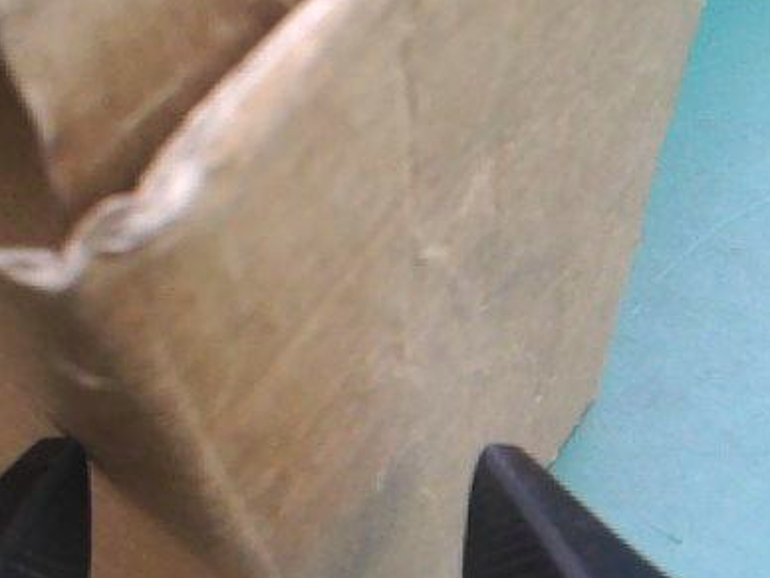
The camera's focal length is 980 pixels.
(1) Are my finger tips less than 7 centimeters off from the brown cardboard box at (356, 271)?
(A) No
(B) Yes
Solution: (B) Yes
